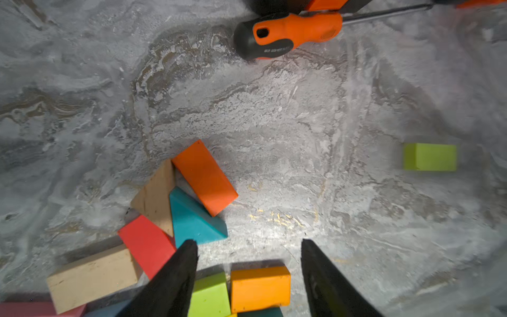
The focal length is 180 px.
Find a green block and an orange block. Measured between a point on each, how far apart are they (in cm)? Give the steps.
Green block: at (425, 156), depth ≈ 20.1 cm
Orange block: at (259, 286), depth ≈ 17.0 cm
Difference across the image ≈ 22.2 cm
Depth difference = 20.1 − 17.0 = 3.1 cm
Total distance = √(difference across the image² + depth difference²) = √(22.2² + 3.1²) = 22.4 cm
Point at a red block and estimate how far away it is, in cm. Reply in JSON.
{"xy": [150, 246], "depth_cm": 15.0}
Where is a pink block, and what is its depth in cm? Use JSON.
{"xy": [41, 307], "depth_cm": 14.5}
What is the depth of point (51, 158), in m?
0.15
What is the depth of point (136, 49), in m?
0.16
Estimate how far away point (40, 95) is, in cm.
14.6
